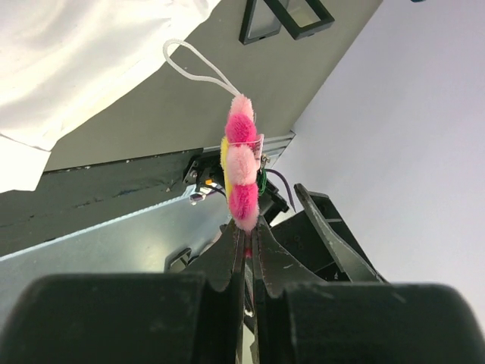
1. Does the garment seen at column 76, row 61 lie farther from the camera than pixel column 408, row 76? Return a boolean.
false
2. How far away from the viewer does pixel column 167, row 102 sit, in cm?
35.9 cm
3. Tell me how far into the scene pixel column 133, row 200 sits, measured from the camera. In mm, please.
452 mm
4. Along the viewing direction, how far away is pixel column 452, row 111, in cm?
60.9 cm
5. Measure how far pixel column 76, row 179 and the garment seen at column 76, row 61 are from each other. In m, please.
0.151 m
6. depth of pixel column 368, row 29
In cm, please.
65.2 cm
